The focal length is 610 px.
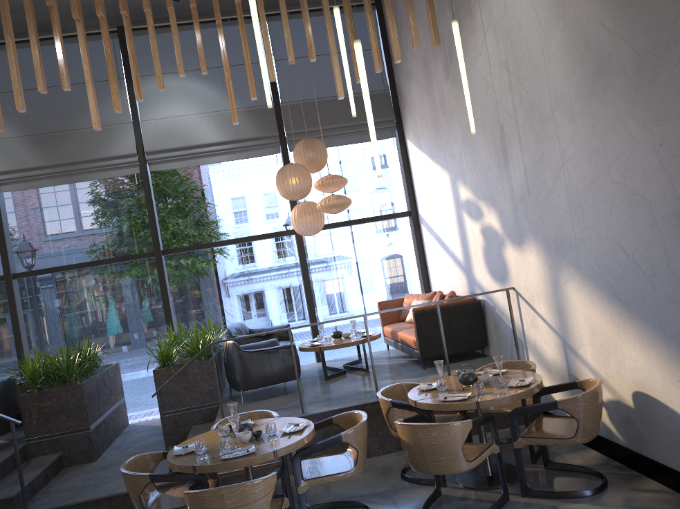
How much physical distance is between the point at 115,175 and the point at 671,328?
7523 mm

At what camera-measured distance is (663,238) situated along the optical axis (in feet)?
12.8

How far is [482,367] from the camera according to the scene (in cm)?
581

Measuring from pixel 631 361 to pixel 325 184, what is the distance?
4.72 m

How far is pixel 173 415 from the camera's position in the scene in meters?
7.11

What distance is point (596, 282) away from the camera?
4.77 meters

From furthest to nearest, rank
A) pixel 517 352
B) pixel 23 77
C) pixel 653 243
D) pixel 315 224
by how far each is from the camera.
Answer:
1. pixel 23 77
2. pixel 315 224
3. pixel 517 352
4. pixel 653 243

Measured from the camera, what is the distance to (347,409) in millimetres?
6001

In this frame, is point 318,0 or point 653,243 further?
point 318,0

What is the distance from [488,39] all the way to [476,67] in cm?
43

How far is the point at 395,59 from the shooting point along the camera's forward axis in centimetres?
670

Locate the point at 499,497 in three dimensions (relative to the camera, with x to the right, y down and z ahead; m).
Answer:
(1.20, 1.82, 4.57)

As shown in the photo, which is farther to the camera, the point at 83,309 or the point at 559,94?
the point at 83,309

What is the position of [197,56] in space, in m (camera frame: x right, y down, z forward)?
(-2.12, -2.94, 9.15)

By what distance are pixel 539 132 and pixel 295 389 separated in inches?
161

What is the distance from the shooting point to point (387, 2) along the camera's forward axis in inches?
263

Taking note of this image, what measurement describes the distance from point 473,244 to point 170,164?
4.60 m

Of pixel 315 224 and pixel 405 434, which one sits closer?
pixel 405 434

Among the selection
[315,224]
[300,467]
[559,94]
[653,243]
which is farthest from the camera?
[315,224]

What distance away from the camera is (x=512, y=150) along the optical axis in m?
5.86

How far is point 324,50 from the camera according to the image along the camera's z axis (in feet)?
30.9

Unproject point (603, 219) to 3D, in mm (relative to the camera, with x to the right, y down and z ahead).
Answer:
(1956, -262, 4538)

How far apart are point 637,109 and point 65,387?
635 cm
